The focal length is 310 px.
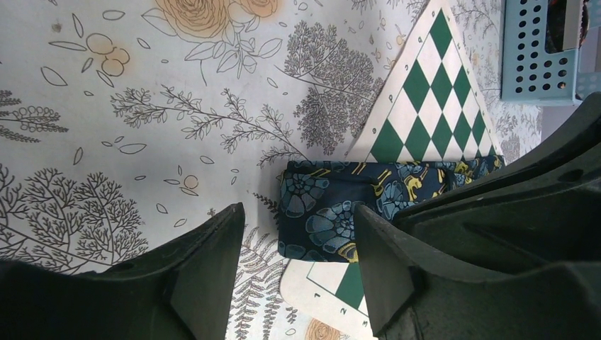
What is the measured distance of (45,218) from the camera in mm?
120

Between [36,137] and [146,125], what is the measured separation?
0.040 metres

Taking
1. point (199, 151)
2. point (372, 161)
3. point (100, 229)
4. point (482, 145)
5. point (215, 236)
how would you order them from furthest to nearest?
1. point (482, 145)
2. point (372, 161)
3. point (199, 151)
4. point (100, 229)
5. point (215, 236)

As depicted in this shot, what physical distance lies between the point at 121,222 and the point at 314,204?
93 millimetres

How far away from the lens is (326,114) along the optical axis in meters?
0.217

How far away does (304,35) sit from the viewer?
0.652ft

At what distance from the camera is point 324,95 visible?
8.45 inches

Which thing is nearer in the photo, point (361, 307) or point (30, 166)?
point (30, 166)

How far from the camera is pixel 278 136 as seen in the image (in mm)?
192

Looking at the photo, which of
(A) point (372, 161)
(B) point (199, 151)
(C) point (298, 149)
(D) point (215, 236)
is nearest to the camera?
(D) point (215, 236)

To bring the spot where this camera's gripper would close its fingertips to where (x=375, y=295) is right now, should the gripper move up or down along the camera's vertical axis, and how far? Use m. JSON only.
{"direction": "down", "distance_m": 0.022}

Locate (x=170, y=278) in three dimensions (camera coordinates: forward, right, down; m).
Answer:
(0.066, -0.029, 0.023)

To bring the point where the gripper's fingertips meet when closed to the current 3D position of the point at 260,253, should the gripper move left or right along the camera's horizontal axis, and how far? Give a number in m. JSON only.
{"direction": "left", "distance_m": 0.024}

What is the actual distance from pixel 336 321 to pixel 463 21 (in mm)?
350

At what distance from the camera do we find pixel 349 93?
9.11 inches

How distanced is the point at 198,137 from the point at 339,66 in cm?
11.9

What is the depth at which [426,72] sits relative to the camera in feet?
0.985

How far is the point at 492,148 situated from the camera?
0.440m

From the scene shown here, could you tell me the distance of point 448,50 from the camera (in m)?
0.328

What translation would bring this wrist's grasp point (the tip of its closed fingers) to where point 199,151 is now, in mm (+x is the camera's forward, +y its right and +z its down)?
(10, -51, -30)

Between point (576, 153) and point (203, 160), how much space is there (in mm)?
181

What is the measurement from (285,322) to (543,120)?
0.698 metres

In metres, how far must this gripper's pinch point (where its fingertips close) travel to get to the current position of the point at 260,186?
0.044

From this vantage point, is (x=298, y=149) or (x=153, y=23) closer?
(x=153, y=23)

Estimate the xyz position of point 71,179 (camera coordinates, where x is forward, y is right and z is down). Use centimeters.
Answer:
(12.5, -9.5, 0.3)

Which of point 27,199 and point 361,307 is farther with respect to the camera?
point 361,307

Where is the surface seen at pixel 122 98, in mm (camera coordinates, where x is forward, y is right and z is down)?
(135, -80, -33)
